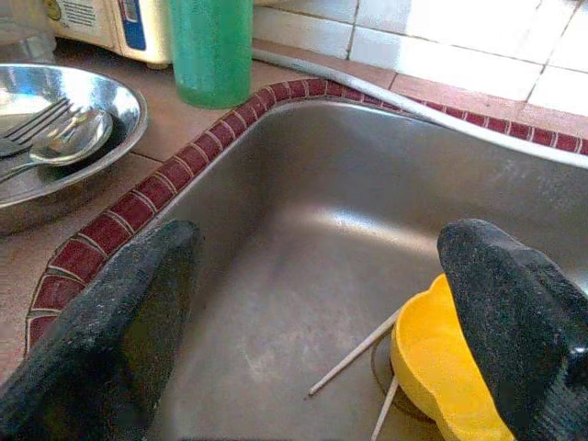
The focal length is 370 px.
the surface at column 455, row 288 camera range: 92 mm
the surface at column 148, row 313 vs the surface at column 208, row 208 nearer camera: the surface at column 148, row 313
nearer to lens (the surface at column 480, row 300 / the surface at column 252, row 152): the surface at column 480, row 300
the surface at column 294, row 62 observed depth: 357 mm
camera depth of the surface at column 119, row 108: 235 mm
